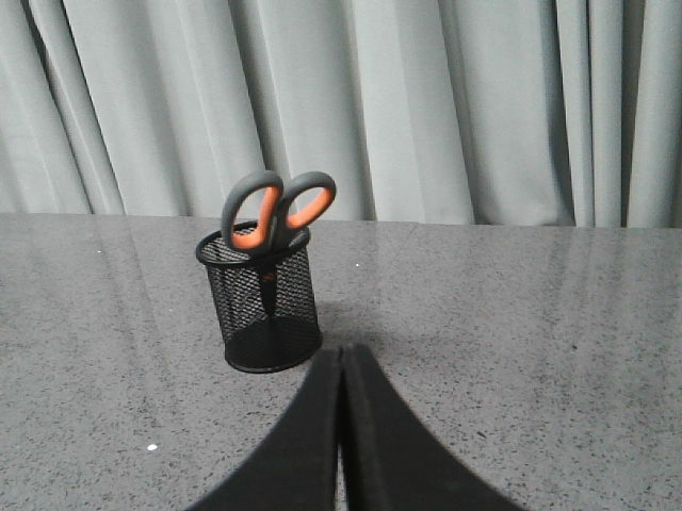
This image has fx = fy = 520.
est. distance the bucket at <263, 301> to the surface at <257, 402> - 7.1 cm
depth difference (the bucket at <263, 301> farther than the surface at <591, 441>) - 7.5 cm
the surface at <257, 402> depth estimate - 37.1 cm
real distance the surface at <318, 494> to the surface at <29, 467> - 35.5 cm
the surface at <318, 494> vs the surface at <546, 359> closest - the surface at <318, 494>
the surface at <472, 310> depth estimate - 45.8 cm
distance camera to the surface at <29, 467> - 33.5 cm
